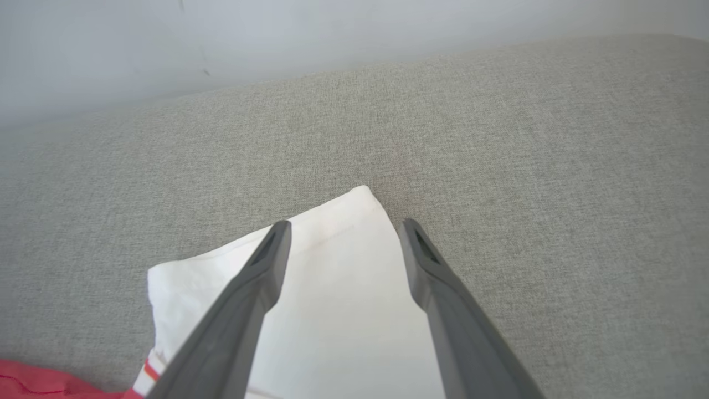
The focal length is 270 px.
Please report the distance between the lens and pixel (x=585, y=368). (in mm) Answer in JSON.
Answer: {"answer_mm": 111}
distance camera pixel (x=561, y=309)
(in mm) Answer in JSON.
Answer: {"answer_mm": 121}
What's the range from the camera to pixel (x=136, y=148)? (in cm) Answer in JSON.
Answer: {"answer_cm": 19.9}
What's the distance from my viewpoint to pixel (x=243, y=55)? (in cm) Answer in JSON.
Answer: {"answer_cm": 34.8}
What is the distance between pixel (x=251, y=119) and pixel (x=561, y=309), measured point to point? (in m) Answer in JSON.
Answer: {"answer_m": 0.215}
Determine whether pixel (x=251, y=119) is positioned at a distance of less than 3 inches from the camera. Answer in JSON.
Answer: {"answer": false}
